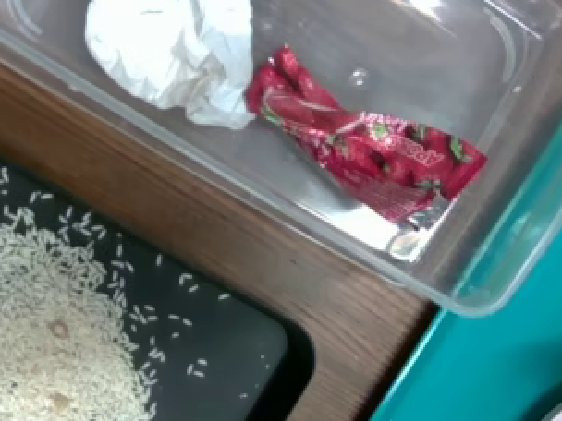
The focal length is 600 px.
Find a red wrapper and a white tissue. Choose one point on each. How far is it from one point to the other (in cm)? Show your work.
Red wrapper: pixel (398, 161), depth: about 30.8 cm
White tissue: pixel (169, 21), depth: about 30.4 cm
Difference in the image plane: about 13.7 cm
Depth difference = 30.8 - 30.4 = 0.4 cm
Distance = sqrt(difference in the image plane^2 + depth difference^2) = sqrt(13.7^2 + 0.4^2) = 13.7 cm
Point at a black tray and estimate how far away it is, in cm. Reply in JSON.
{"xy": [230, 407], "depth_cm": 36.5}
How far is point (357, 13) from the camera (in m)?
0.347
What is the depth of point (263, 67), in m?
0.335
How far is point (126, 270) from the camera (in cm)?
35.2
